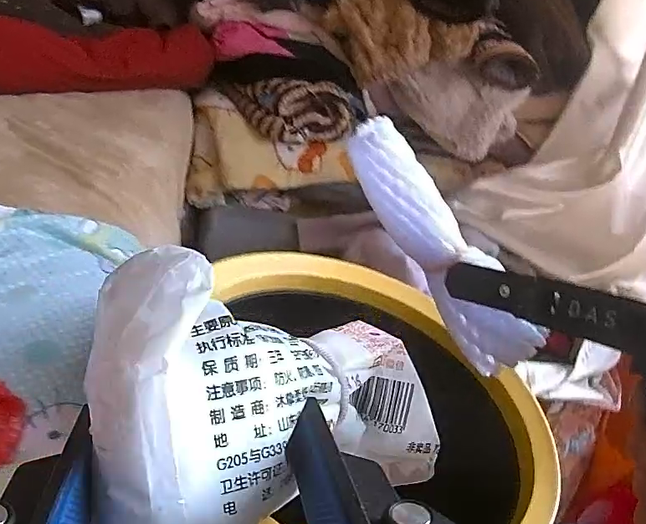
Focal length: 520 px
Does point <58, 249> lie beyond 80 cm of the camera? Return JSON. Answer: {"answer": false}
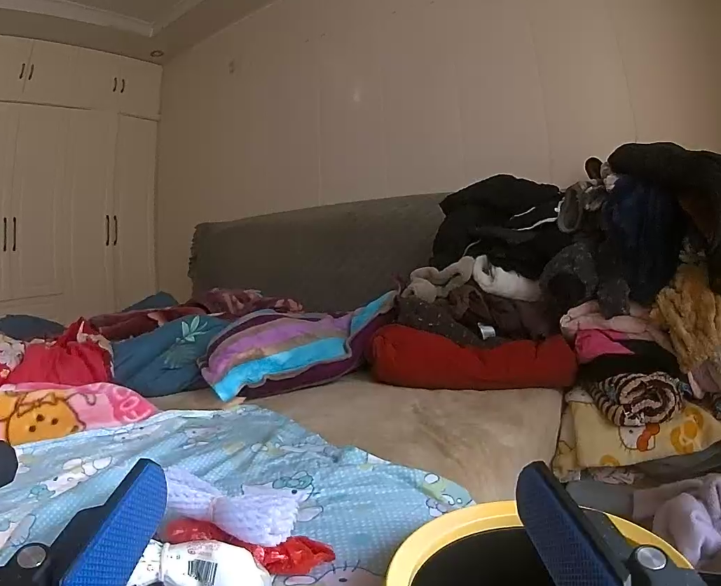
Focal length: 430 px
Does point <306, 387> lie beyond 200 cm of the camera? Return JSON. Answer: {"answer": false}
